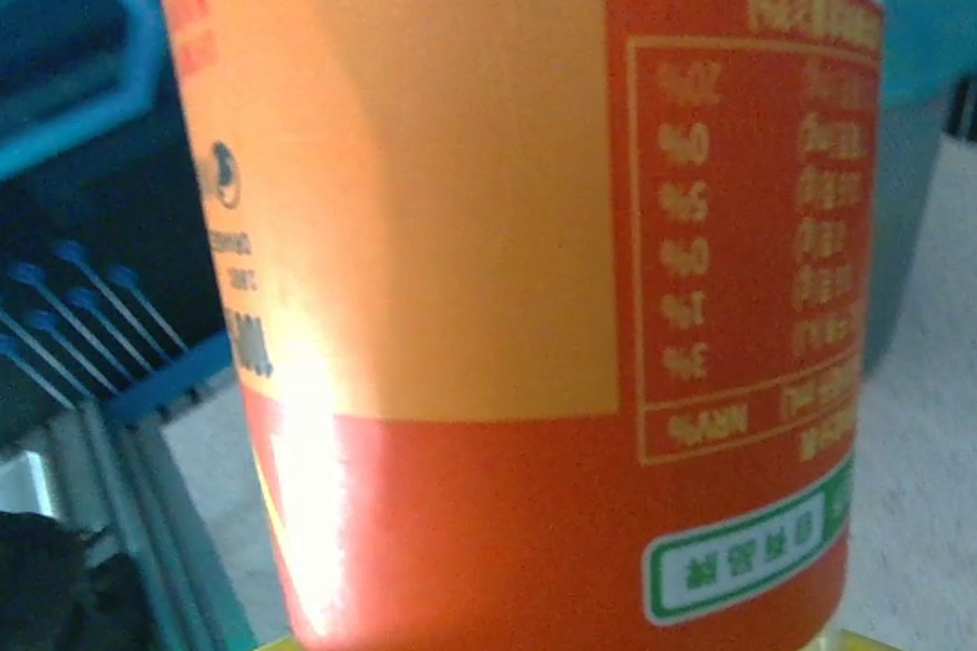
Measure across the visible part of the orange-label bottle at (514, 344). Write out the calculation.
Physical size ≈ 5.7 cm
Edges: (234, 344), (860, 344)
Size in the image = 860 - 234 = 626 px
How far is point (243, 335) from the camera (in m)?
0.063
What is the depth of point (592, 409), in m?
0.052
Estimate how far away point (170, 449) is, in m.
0.590
